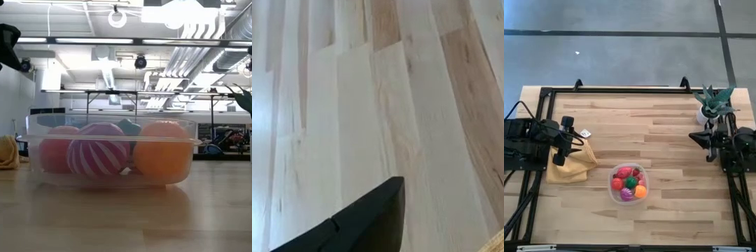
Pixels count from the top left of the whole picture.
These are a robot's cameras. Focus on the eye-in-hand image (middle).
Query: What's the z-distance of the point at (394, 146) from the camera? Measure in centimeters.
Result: 33.9 centimeters.
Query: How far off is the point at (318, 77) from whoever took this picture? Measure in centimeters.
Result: 44.7 centimeters.
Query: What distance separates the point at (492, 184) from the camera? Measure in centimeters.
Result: 26.9 centimeters.
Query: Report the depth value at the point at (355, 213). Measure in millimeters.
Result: 79 millimeters.
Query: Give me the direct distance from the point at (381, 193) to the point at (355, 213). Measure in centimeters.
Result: 1.4 centimeters.
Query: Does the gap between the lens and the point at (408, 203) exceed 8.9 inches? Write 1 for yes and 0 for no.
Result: 1
